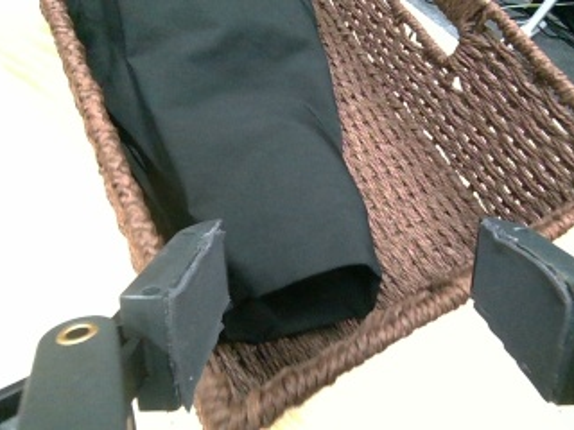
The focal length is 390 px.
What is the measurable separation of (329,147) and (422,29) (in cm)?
14.7

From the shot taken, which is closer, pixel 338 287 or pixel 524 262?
pixel 524 262

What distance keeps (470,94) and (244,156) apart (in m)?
0.188

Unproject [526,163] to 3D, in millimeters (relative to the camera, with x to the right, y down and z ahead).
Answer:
(174, -37, 268)

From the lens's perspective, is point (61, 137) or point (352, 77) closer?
point (61, 137)

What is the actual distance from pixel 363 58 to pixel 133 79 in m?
0.227

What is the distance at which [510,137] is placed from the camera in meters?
0.275

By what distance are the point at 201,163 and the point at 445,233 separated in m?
0.193

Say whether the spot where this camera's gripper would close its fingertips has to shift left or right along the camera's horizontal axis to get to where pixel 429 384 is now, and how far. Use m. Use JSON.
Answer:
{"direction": "right", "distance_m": 0.076}

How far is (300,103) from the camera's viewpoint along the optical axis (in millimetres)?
295

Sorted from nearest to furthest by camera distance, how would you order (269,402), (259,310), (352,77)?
(269,402) < (259,310) < (352,77)

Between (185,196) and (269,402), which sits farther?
(185,196)

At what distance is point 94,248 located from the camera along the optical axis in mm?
254

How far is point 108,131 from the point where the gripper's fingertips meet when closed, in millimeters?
106

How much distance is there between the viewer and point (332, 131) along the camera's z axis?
0.311 meters

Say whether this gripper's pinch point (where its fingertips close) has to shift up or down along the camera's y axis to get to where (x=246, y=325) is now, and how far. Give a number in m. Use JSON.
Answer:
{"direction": "down", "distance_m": 0.055}

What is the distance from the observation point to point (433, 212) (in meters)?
0.308

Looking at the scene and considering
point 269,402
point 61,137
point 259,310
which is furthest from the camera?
point 61,137

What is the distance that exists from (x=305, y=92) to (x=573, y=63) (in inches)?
71.88

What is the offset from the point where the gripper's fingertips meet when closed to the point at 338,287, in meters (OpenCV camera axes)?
(0.011, 0.034, 0.106)

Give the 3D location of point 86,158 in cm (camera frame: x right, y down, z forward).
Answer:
(-13.8, -3.9, 28.2)

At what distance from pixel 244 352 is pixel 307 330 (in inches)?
1.58

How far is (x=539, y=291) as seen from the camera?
7.1 cm

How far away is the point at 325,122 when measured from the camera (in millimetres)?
309

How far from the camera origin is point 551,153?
0.250 metres

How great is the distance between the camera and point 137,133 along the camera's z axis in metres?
0.241

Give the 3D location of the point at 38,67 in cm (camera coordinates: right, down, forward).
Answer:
(-18.9, -11.4, 31.3)
